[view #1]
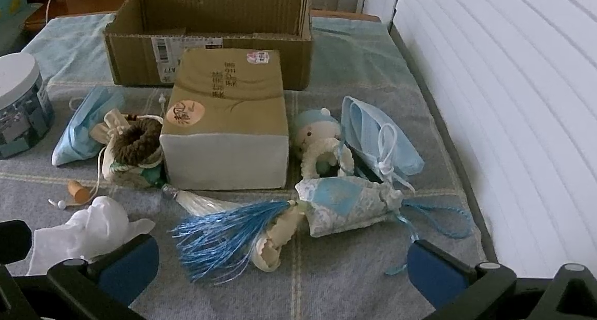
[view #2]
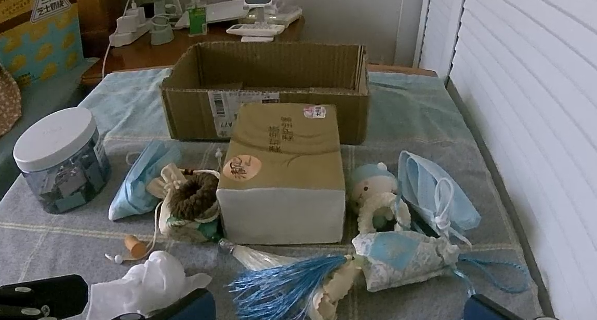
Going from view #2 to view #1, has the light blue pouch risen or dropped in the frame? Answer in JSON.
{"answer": "risen"}
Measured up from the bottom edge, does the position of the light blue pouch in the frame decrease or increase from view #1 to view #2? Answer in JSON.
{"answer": "decrease"}
